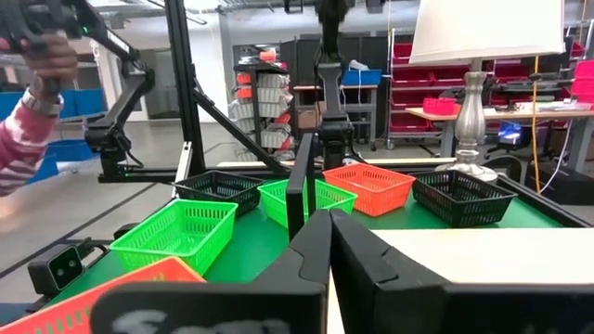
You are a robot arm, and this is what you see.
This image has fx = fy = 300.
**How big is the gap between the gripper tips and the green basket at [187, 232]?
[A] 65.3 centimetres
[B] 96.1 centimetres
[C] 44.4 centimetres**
[C] 44.4 centimetres

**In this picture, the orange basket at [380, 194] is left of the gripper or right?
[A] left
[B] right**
[B] right

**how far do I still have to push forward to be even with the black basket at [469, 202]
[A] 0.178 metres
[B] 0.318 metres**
[B] 0.318 metres

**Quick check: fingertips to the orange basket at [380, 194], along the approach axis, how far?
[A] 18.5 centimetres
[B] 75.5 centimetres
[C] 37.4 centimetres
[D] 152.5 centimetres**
[C] 37.4 centimetres

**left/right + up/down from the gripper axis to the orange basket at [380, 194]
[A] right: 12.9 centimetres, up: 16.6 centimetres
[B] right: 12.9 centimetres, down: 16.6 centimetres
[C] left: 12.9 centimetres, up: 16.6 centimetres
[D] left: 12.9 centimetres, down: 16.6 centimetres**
[B] right: 12.9 centimetres, down: 16.6 centimetres

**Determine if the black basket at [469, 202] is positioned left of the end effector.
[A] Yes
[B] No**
[B] No

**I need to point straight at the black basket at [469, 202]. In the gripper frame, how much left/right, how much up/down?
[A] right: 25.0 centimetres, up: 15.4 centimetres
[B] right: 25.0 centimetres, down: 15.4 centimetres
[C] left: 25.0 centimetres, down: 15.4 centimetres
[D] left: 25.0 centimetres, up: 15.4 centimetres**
[B] right: 25.0 centimetres, down: 15.4 centimetres

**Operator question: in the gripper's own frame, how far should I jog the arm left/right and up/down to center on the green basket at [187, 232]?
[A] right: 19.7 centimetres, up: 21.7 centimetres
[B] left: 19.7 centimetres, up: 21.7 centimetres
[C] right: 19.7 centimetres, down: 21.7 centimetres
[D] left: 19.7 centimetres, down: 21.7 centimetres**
[D] left: 19.7 centimetres, down: 21.7 centimetres

